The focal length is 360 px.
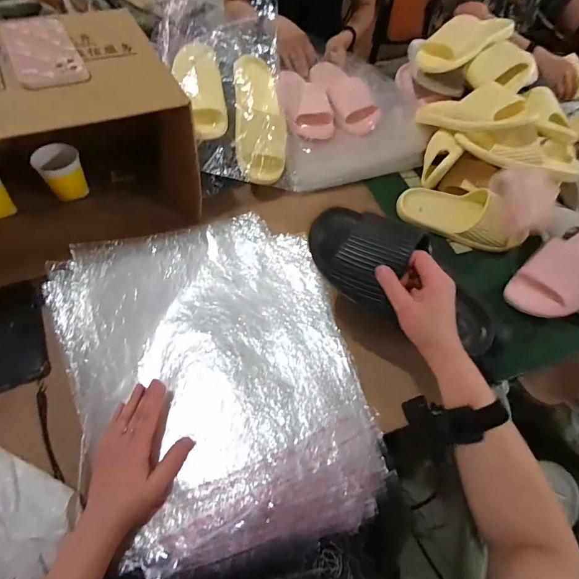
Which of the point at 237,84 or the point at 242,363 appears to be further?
the point at 237,84

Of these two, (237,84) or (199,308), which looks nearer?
(199,308)

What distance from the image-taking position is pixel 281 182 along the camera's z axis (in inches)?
29.87

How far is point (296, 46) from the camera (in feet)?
3.035

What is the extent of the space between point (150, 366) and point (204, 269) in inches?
6.87

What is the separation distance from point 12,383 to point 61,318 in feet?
0.346

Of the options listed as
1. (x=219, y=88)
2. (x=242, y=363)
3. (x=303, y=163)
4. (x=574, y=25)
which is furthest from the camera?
(x=574, y=25)

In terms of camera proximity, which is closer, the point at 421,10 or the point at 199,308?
the point at 199,308

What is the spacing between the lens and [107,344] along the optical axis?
1.708 feet

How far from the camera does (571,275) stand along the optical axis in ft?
1.939

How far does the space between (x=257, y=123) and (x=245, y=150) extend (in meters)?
0.054

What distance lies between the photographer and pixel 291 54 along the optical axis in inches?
36.68

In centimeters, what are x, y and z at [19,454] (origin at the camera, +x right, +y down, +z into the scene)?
(-33.0, 20.1, 45.5)

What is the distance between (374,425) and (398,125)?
0.661 meters

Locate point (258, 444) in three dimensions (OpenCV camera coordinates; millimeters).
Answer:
(-39, 199, 475)

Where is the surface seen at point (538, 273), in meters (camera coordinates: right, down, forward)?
(0.430, -0.029, 0.621)

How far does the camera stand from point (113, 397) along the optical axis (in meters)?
0.498

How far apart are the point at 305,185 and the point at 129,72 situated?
37.7 cm

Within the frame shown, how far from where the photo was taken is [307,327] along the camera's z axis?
56.6 cm

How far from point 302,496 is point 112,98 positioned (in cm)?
56.7

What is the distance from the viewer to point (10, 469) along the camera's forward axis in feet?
1.438

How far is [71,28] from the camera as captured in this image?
21.57 inches

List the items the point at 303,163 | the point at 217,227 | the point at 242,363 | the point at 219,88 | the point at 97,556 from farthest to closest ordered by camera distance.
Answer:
1. the point at 303,163
2. the point at 219,88
3. the point at 217,227
4. the point at 242,363
5. the point at 97,556
